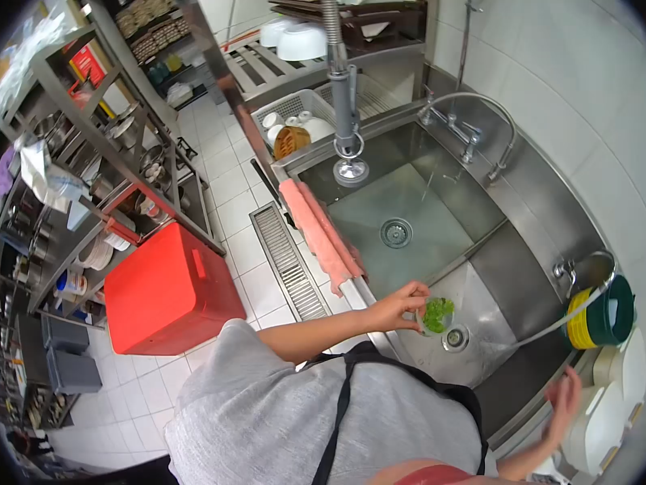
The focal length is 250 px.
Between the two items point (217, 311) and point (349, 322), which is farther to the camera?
point (217, 311)

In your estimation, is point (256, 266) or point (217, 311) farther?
point (256, 266)

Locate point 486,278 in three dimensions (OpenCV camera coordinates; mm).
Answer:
(606, 132, 770)

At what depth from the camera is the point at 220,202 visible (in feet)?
5.78

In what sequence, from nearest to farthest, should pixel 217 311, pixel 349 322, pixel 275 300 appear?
pixel 349 322 < pixel 217 311 < pixel 275 300

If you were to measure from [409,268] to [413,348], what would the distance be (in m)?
0.30

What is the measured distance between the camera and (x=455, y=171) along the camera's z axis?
0.76m

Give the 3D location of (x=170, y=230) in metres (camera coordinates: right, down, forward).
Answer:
(-0.749, -0.060, 1.052)

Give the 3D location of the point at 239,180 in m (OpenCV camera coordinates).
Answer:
(-0.661, -0.491, 1.845)

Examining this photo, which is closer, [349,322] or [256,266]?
[349,322]

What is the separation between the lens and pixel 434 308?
42.8cm

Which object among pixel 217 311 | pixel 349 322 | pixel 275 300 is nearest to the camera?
pixel 349 322

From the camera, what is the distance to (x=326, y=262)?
555 mm

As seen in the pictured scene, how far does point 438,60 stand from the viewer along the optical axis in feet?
1.94

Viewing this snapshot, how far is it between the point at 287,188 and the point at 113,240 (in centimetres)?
116.3

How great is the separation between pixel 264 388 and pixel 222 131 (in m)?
2.67

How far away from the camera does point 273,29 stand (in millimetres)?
598

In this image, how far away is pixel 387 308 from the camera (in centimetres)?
39.4

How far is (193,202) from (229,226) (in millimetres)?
318

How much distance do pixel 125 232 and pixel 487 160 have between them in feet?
5.11

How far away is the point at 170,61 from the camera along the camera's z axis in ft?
6.96

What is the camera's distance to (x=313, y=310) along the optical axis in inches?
53.66

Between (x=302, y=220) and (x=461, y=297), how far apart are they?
68.7 centimetres
